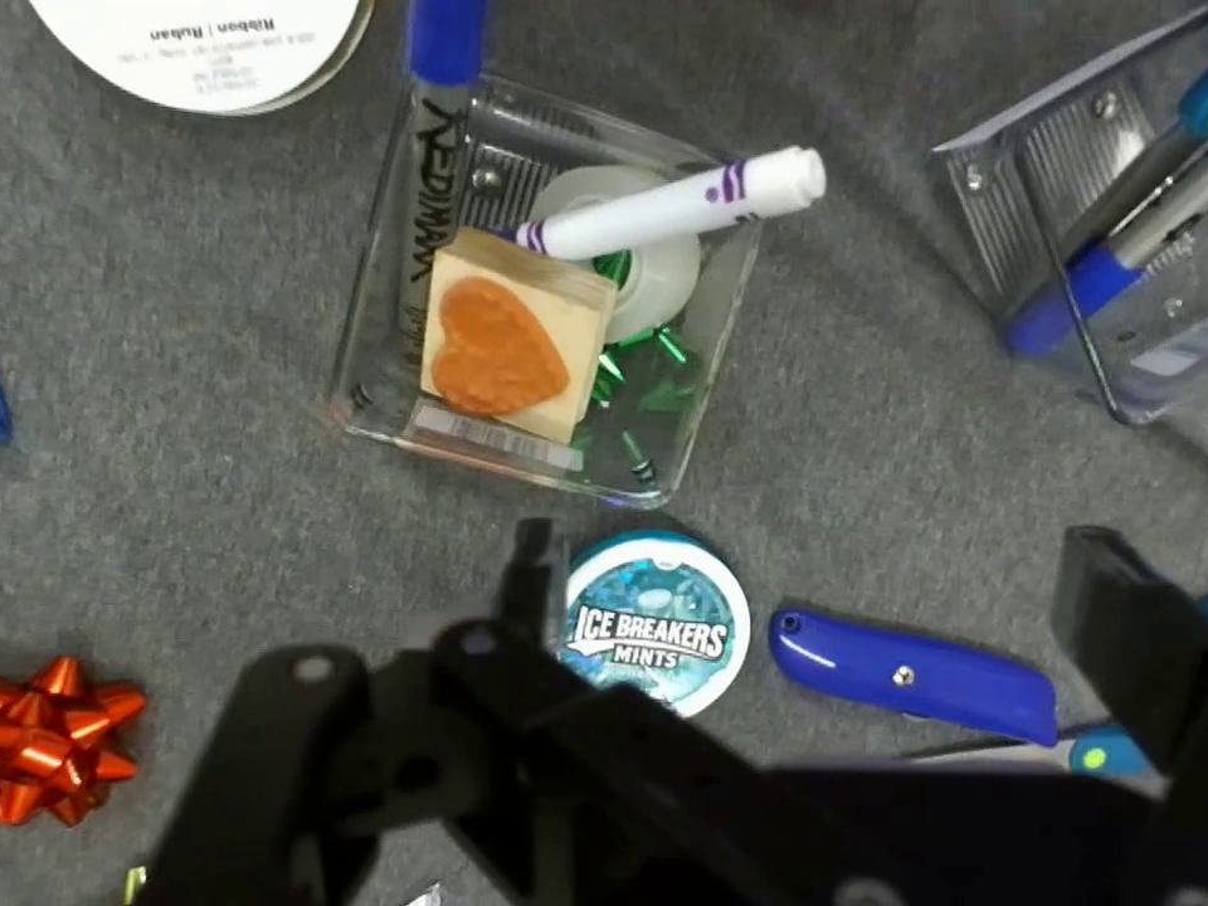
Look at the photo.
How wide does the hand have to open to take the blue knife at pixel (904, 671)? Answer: The width of the blue knife at pixel (904, 671) is 1.3 in.
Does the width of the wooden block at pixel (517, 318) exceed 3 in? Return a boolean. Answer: False
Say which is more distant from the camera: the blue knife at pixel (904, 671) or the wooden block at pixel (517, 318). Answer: Between the blue knife at pixel (904, 671) and the wooden block at pixel (517, 318), the object deeper in the scene is the blue knife.
